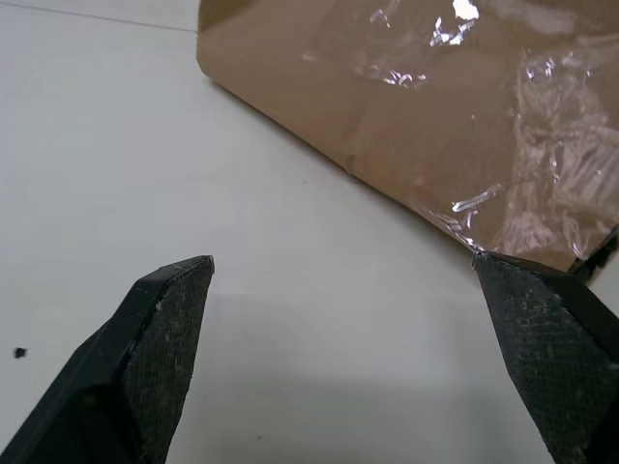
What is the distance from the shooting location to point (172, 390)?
0.245 ft

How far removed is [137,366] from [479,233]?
0.370ft

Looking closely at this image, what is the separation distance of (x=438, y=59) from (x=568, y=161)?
5.9 centimetres

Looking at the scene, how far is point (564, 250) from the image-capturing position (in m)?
0.117

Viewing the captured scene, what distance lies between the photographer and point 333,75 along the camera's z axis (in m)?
0.166

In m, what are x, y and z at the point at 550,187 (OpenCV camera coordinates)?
(0.080, -0.015, 0.122)

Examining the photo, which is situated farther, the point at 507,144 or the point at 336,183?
the point at 336,183

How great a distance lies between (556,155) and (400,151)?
0.052 meters

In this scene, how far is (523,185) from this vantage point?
12.6 centimetres

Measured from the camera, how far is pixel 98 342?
0.204ft

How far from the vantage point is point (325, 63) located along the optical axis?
0.550 ft

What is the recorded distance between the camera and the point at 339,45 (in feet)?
0.541

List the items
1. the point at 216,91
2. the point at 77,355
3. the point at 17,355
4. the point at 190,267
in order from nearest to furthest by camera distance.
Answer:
the point at 77,355, the point at 190,267, the point at 17,355, the point at 216,91

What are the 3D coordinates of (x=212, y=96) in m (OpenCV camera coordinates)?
(-0.057, -0.084, 0.233)

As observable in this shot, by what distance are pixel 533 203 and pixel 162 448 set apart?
0.125m

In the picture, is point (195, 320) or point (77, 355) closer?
point (77, 355)

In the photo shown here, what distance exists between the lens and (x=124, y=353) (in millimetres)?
60

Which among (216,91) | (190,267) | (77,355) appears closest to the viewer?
(77,355)

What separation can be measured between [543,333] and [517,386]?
0.016 meters

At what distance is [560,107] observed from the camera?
0.411ft

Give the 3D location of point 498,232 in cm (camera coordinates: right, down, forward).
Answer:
(6.5, 0.0, 12.7)

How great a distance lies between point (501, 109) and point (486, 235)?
44 mm

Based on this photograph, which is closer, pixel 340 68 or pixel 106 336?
pixel 106 336
